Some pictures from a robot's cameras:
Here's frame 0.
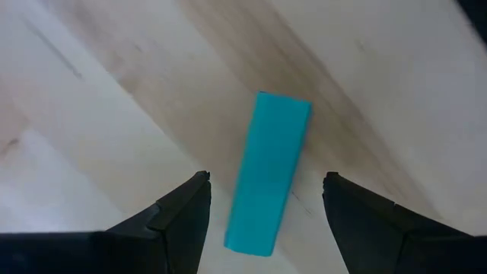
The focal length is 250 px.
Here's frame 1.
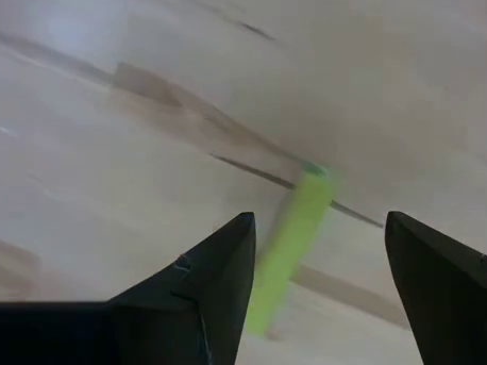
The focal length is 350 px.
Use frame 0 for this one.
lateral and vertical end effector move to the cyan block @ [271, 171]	0.1cm to the right, then 0.4cm up.
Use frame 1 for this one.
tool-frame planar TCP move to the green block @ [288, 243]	1.4cm to the left, then 2.9cm down.
